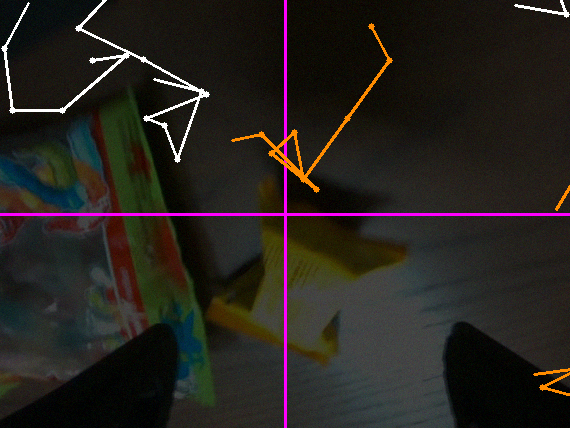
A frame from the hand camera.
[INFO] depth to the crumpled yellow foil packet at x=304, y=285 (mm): 148
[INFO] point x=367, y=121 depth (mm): 160
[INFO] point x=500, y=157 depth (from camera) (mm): 155
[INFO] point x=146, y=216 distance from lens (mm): 165
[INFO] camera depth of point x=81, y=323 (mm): 170
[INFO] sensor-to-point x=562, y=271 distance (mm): 163
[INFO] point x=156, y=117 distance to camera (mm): 174
